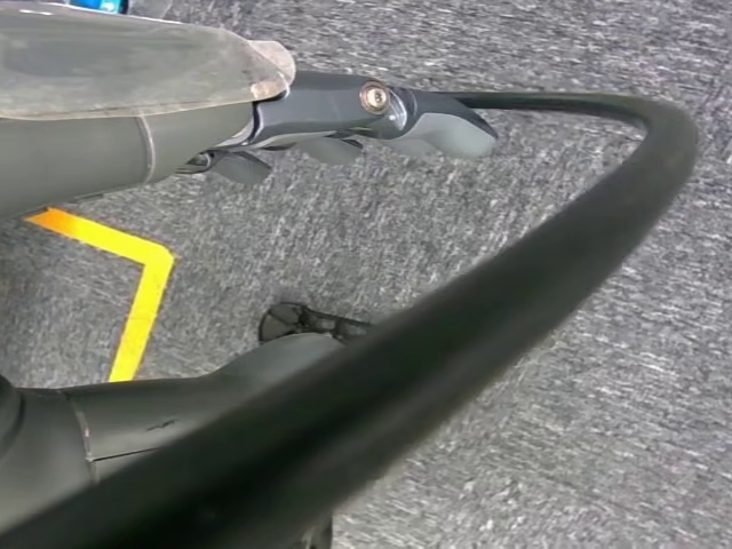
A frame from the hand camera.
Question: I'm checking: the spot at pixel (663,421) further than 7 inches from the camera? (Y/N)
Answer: Y

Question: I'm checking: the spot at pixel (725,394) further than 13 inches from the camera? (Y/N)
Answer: Y

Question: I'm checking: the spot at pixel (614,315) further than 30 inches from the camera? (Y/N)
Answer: N

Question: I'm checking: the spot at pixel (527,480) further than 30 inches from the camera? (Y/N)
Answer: N

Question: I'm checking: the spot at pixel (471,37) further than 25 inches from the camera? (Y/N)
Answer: N

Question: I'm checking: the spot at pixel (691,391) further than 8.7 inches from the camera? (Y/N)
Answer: Y

